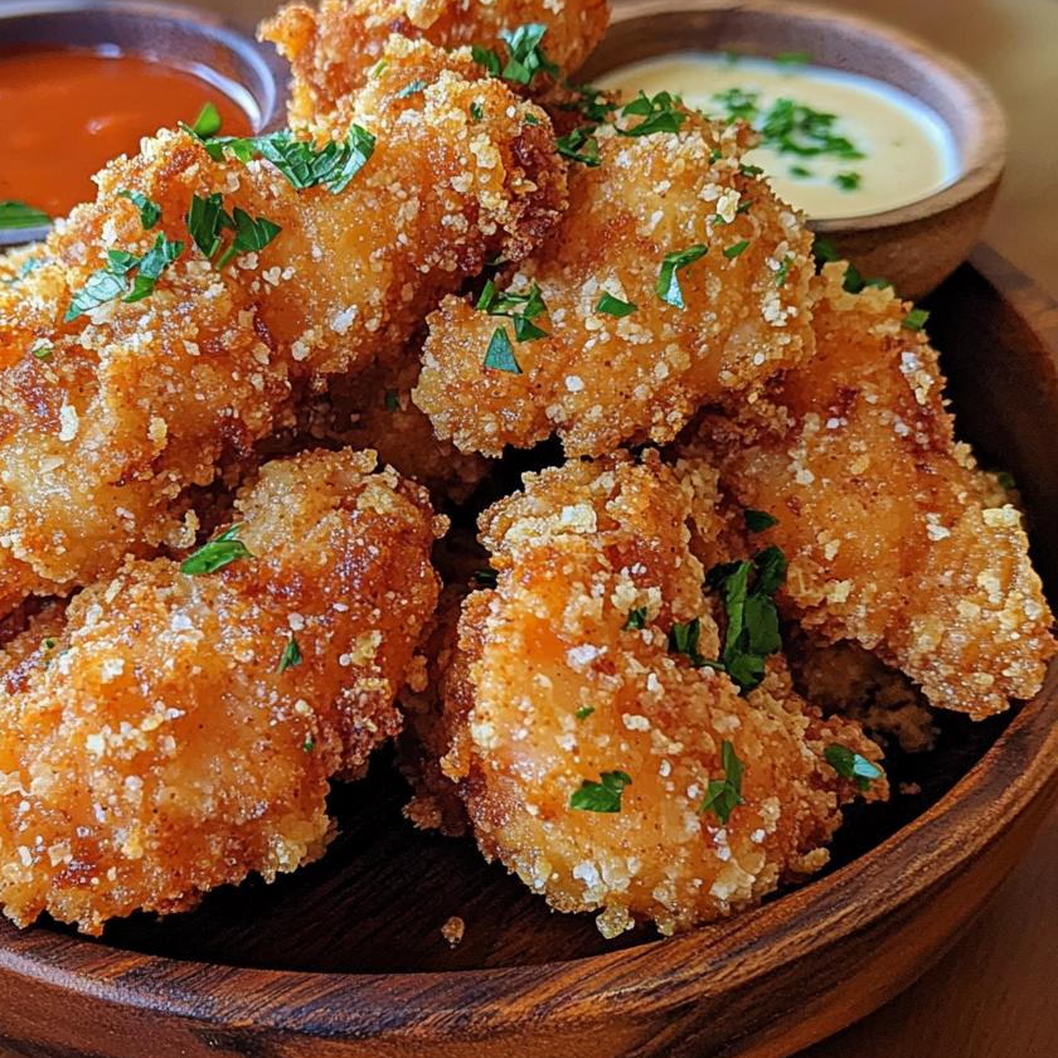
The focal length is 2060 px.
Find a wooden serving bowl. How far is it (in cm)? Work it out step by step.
Pixel: (862, 53)
Endpoints: (622, 3), (986, 212)
Size in the image = sqrt((986 - 622)^2 + (212 - 3)^2) = 420 px
Real size: about 8.6 cm
Depth = focal length * real size / size in the image = 2060 * 8.6 / 420 = 42.2 cm
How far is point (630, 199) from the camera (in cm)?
30.9
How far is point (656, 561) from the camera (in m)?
0.299
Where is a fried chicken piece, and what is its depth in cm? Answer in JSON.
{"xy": [194, 708], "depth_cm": 28.7}
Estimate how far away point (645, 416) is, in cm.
30.6
